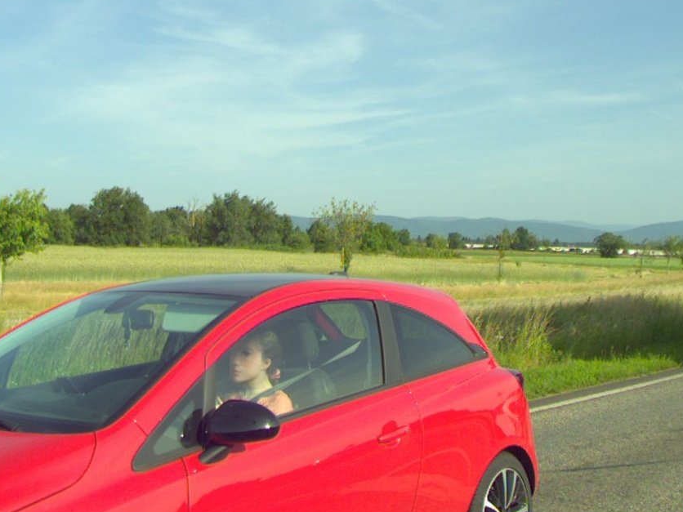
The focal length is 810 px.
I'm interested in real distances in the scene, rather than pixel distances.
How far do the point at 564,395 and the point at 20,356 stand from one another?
8158mm

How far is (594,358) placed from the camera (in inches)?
585

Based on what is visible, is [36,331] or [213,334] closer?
[213,334]

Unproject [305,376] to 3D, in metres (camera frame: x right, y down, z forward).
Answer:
(-0.22, 0.68, 4.72)

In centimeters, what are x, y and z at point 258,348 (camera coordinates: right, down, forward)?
(-37, 38, 346)

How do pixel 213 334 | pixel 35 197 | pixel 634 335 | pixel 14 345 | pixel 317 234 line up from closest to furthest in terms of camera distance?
pixel 213 334 < pixel 14 345 < pixel 634 335 < pixel 35 197 < pixel 317 234

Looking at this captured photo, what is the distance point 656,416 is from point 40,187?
24925 millimetres

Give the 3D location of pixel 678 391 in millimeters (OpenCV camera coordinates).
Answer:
(4074, 1629, 10864)

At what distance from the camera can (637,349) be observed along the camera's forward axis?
16513 mm

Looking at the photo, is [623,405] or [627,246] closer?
[623,405]

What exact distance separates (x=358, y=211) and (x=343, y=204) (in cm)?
81

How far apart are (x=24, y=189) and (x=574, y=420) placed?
976 inches

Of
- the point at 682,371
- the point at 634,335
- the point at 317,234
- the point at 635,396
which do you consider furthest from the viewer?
the point at 317,234

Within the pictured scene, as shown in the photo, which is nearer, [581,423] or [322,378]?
[322,378]

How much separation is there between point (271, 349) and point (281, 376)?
135 cm

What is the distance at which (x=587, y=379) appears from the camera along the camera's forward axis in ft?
38.4

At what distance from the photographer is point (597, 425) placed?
8591mm

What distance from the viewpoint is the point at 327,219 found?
39009 mm

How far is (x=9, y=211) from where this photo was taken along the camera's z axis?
2837cm

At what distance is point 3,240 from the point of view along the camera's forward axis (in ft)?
90.8

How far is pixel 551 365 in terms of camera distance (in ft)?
44.7

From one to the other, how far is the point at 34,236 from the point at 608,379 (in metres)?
22.6

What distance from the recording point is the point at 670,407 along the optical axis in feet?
32.1
